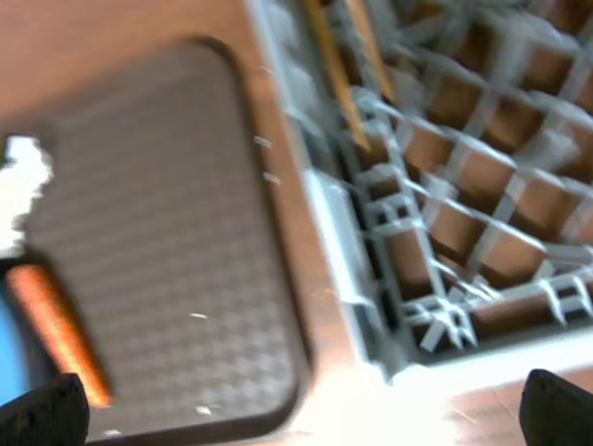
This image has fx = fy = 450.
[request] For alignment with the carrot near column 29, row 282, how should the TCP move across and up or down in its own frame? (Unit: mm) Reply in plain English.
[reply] Aligning the claw with the carrot near column 29, row 282 in the gripper's own frame takes 220 millimeters to the left and 108 millimeters down.
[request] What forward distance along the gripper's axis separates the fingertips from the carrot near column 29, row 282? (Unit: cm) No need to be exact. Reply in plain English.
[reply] Ignoring sideways offset, the carrot near column 29, row 282 is ahead of the fingertips along the approach axis by 25 centimeters.
